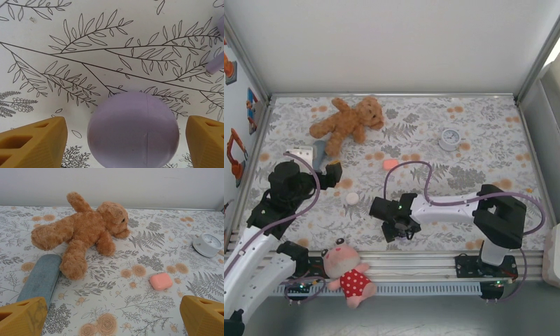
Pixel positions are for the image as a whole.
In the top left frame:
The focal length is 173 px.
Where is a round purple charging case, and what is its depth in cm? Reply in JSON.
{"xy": [133, 129], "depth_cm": 7.0}
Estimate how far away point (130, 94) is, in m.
0.09
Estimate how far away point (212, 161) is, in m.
0.07
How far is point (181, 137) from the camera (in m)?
0.11
